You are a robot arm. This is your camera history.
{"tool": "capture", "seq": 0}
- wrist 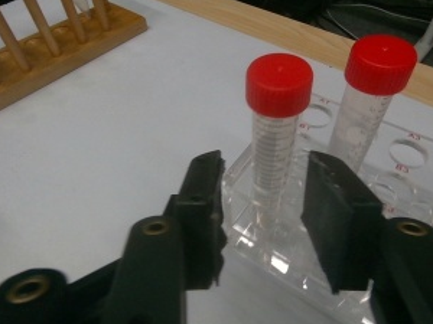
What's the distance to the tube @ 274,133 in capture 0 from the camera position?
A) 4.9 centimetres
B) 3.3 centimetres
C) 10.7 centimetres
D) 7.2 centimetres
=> C) 10.7 centimetres
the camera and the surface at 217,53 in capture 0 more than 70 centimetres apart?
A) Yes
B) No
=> B) No
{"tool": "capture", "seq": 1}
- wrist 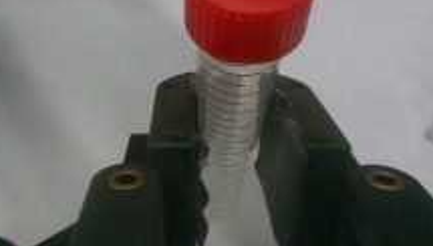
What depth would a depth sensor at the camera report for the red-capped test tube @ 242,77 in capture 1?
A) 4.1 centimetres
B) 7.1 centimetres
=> B) 7.1 centimetres
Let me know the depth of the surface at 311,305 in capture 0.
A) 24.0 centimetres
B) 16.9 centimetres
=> B) 16.9 centimetres
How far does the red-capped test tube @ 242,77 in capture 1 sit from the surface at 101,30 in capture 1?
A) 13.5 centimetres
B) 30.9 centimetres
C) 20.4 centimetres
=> C) 20.4 centimetres
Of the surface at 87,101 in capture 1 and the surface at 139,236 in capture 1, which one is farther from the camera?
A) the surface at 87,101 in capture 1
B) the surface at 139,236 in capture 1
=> A) the surface at 87,101 in capture 1
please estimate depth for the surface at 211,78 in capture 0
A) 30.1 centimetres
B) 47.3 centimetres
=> A) 30.1 centimetres
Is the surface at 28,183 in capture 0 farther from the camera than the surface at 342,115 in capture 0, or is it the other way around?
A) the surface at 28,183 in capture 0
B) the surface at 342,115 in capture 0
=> A) the surface at 28,183 in capture 0
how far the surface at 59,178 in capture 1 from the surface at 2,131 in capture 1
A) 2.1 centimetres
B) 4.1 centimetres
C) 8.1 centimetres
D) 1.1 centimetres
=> B) 4.1 centimetres
